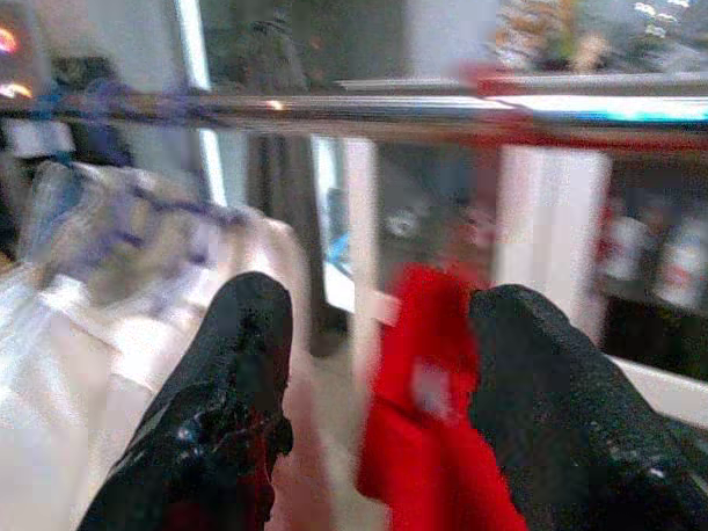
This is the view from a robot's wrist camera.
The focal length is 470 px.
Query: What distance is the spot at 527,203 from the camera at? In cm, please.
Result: The camera is 71.2 cm from the spot at 527,203.
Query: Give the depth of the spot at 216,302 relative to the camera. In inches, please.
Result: Somewhere near 3.4 in.
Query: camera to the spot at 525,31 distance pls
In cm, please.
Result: Approximately 88.9 cm.
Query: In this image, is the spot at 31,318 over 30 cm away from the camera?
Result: nope
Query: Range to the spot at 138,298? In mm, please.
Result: It's about 289 mm away.
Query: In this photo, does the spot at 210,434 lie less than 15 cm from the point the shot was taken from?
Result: yep
